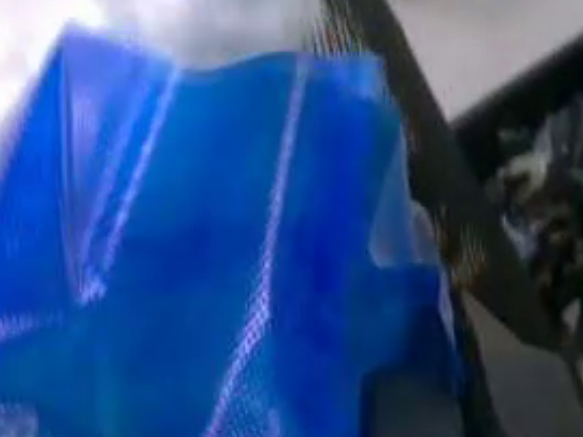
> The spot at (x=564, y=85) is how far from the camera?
49.3 cm
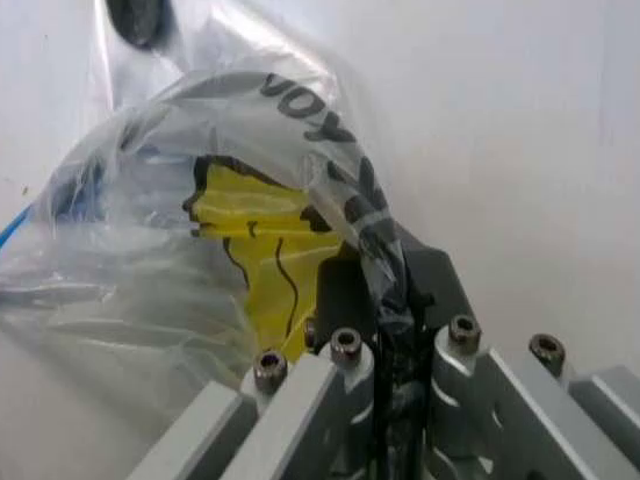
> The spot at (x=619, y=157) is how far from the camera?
32.7 cm
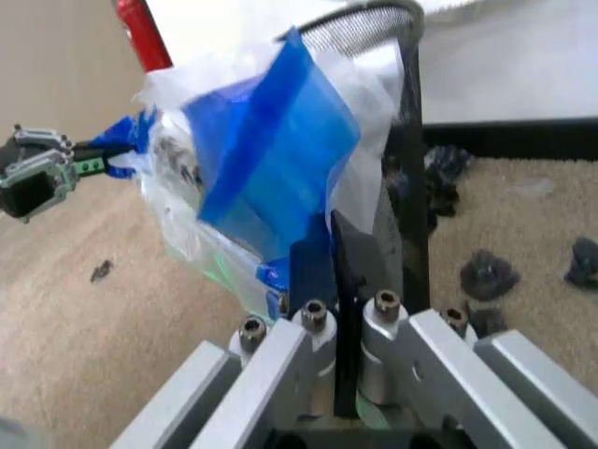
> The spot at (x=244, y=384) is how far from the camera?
6.4 cm
